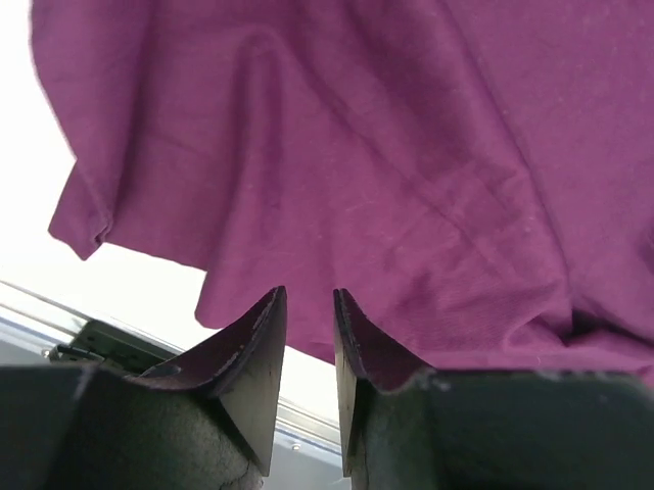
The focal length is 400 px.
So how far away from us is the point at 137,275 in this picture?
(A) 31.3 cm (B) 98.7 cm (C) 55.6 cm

(A)

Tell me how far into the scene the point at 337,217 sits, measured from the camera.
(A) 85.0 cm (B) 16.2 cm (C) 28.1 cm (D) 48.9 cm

(C)

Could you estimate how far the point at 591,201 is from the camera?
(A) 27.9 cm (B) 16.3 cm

(A)

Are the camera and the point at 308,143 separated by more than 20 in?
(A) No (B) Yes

(A)

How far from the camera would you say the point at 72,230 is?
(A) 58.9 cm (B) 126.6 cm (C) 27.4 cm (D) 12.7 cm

(C)

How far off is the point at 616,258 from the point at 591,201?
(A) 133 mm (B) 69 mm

(B)

